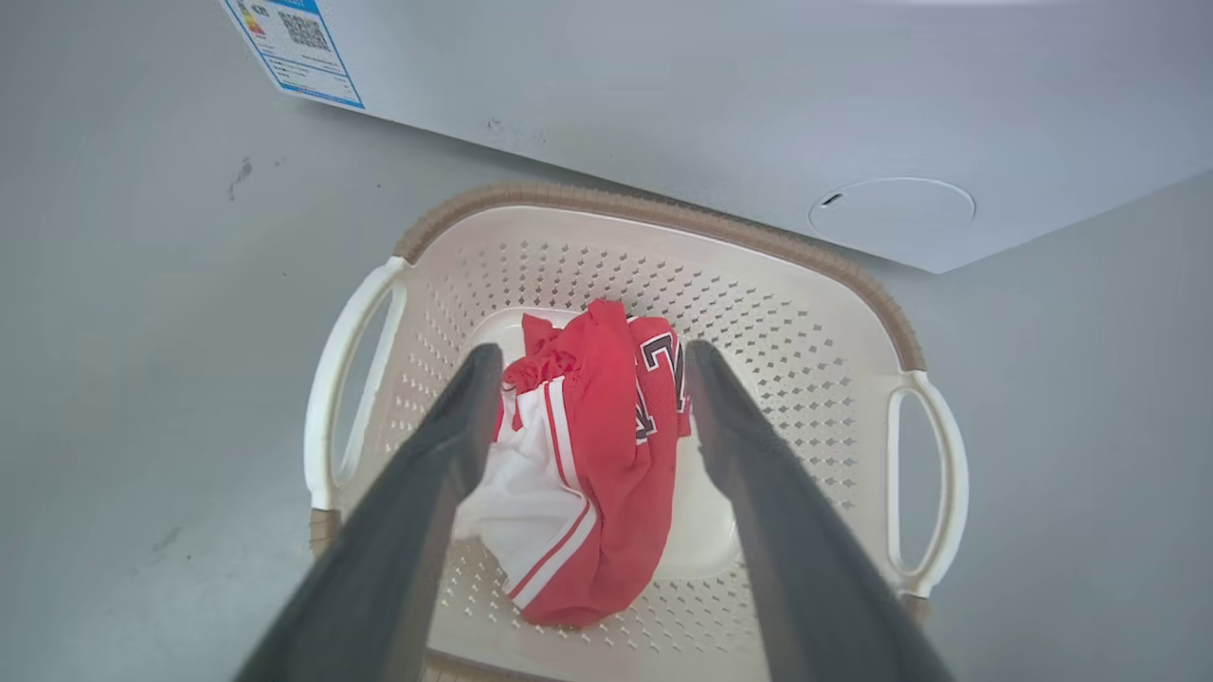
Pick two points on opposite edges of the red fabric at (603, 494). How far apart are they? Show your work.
Actual size ~ 19.4 cm
Edges: (589, 305), (613, 612)
Size in pixels = sqrt((613 - 589)**2 + (612 - 305)**2) = 308 px
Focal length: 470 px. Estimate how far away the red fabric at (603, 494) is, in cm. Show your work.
Depth = focal length * actual size / size in pixels = 470 * 19.4 / 308 = 29.6 cm
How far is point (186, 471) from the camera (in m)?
0.34
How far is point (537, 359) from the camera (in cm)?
34.0
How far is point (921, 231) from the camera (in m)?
0.38
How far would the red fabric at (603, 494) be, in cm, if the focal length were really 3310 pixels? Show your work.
Depth = focal length * actual size / size in pixels = 3310 * 19.4 / 308 = 208.5 cm
